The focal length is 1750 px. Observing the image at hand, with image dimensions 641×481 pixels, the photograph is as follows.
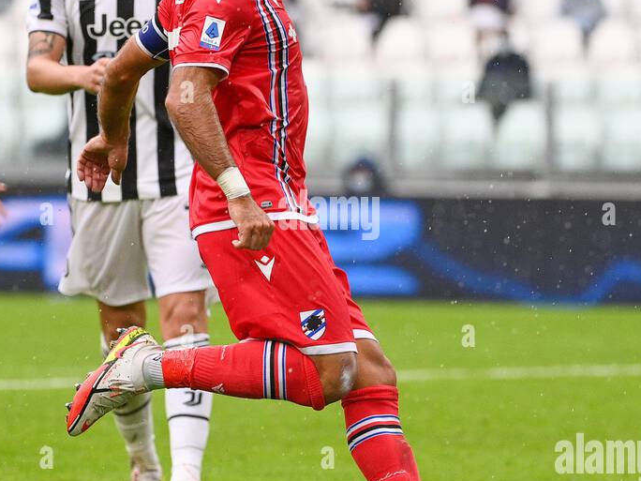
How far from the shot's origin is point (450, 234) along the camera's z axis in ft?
49.7

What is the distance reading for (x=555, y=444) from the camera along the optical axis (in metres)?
8.09

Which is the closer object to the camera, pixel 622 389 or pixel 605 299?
pixel 622 389

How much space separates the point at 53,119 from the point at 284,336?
11089 mm

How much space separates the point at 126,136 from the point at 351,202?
990 centimetres

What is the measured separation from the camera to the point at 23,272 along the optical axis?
1541 centimetres

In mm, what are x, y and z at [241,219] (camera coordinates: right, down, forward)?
(-209, -54, 4611)

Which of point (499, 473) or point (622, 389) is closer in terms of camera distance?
point (499, 473)

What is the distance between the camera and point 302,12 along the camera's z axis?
17.6 m

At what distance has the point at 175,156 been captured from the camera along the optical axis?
6.30 meters

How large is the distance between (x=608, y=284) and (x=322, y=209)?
263 centimetres

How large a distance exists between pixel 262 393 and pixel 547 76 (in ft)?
37.4

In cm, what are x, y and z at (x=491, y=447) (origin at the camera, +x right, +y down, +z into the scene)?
(78, 94, 797)

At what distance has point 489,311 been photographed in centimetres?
1482

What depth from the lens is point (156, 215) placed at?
20.5 ft

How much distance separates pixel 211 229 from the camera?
16.2 feet

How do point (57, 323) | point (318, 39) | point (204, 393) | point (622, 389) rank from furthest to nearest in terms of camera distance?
point (318, 39) → point (57, 323) → point (622, 389) → point (204, 393)

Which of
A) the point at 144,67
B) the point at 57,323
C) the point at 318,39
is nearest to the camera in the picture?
the point at 144,67

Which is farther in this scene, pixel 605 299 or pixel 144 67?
pixel 605 299

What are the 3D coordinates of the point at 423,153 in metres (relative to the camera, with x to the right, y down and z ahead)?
(0.91, -0.77, 15.55)

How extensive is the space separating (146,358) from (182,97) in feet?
2.65

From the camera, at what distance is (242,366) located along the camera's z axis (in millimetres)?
4838

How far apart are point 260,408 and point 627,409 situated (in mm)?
1965
